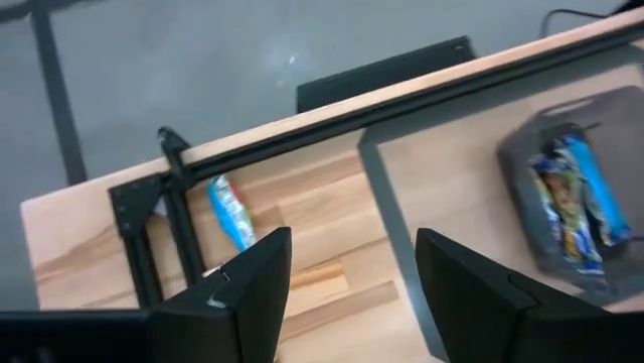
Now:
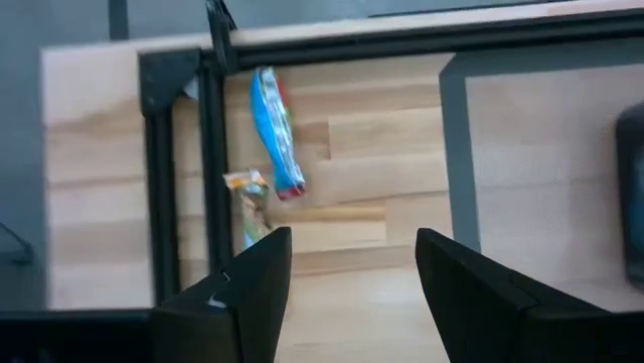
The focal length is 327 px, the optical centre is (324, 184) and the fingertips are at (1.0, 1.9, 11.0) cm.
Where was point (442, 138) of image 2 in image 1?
[372, 196]
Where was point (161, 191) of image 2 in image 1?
[151, 299]
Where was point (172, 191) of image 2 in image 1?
[160, 297]
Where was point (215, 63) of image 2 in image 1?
[175, 181]
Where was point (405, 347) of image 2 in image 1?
out of view
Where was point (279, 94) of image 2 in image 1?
[233, 194]
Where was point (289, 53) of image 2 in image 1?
[235, 159]
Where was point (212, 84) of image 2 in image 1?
[176, 199]
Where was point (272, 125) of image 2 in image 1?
[234, 222]
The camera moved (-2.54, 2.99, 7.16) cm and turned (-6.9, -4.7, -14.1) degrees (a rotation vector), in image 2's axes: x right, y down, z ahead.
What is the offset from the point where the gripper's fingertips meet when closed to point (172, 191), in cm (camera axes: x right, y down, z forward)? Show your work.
Match in image 1: (160, 297)
Lens distortion: small
Without the rotation = (160, 297) rotated by (6.9, 4.7, 14.1) degrees = (180, 215)
Parallax in y = 215 - 191 = 24 px
Pixels from centre = 215 - 184 = 31 px
Depth = (focal length × move down - pixels from centre × move ahead) / parallax = (327 × 2.99 - 31 × 7.16) / 24 = (977.73 - 221.96) / 24 = 755.77 / 24 = 31.5 cm
Right of the camera ≈ -14.8 cm
Down from the camera ≈ 0.6 cm
Offset = (right, down, depth) - fingertips = (-14.8, 0.6, 31.5) - (1.0, 1.9, 11.0) = (-15.8, -1.3, 20.5) cm
Is that point where the fingertips would close? no
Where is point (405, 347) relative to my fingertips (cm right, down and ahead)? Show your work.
Match in image 1: out of view, so can't triangulate
Depth by eye ≈ 31.2 cm
Right of the camera ≈ 7.7 cm
Down from the camera ≈ 15.7 cm
Offset = (right, down, depth) - fingertips = (7.7, 15.7, 31.2) - (1.0, 1.9, 11.0) = (6.7, 13.8, 20.2) cm
Is that point where the fingertips would close? no
